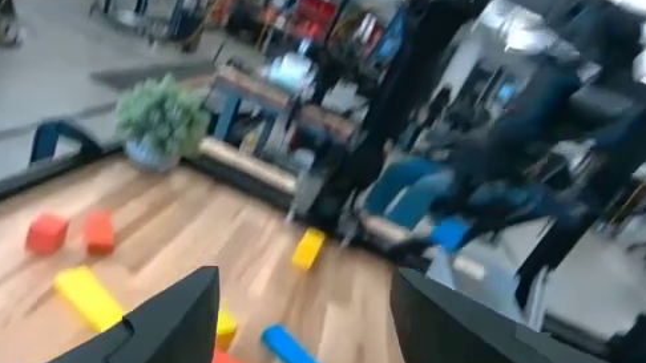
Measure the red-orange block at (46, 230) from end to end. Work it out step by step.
True size ~ 4.4 cm
Opposite edges: (41, 254), (51, 214)
Size in the image = sqrt((51 - 41)**2 + (254 - 214)**2) = 41 px
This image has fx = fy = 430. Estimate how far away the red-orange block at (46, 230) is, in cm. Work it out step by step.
Depth = focal length * true size / size in the image = 430 * 4.4 / 41 = 46.1 cm
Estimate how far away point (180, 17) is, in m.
5.161
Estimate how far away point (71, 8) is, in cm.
539.7
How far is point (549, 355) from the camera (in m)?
0.064
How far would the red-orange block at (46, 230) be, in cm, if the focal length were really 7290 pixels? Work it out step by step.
Depth = focal length * true size / size in the image = 7290 * 4.4 / 41 = 782.3 cm
